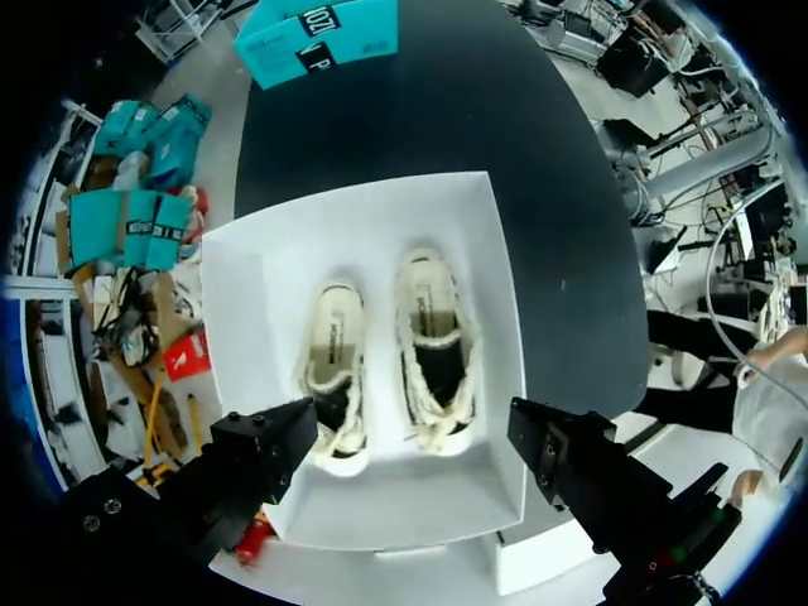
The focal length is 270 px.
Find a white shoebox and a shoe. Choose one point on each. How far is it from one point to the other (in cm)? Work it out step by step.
White shoebox: at (270, 259), depth ≈ 34.4 cm
Shoe: at (438, 340), depth ≈ 27.4 cm
Difference across the image ≈ 25.5 cm
Depth difference = 34.4 - 27.4 = 7.0 cm
Distance = sqrt(difference across the image^2 + depth difference^2) = sqrt(25.5^2 + 7.0^2) = 26.4 cm
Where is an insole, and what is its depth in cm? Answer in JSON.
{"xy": [337, 314], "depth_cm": 32.7}
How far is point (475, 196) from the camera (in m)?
0.254
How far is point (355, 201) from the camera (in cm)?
23.9
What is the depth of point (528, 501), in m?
0.380
